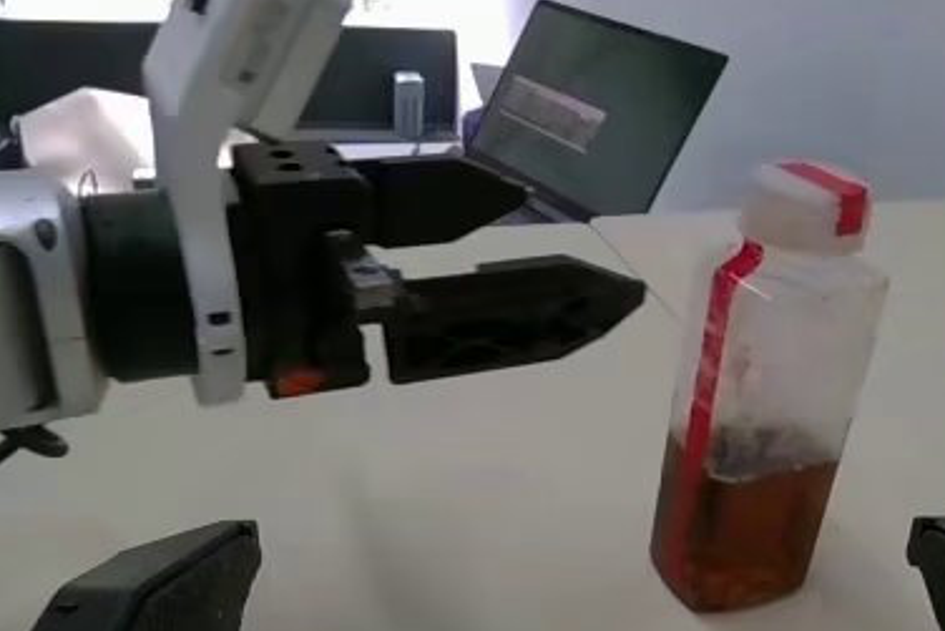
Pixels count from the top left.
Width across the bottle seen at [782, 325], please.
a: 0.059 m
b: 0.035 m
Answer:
a
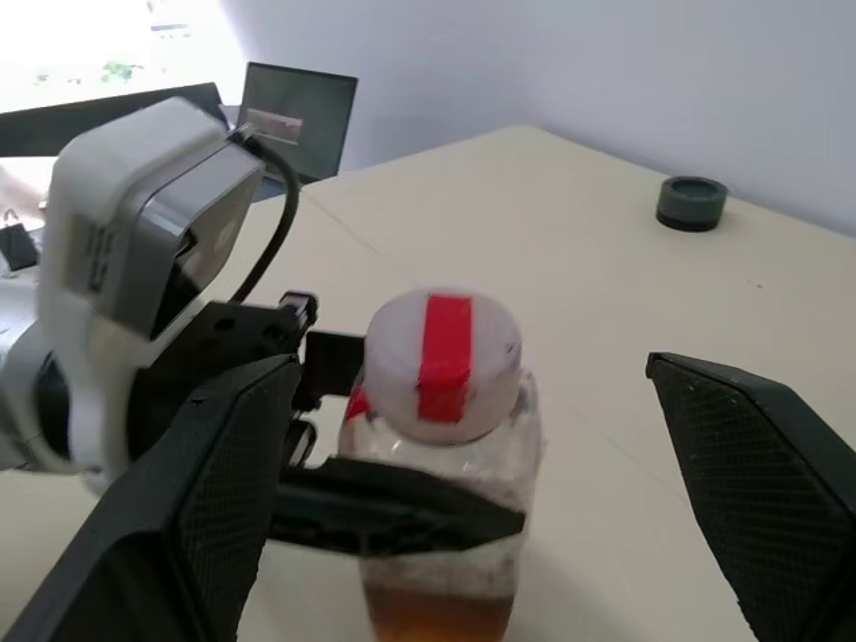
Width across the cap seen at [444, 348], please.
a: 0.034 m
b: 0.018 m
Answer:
a
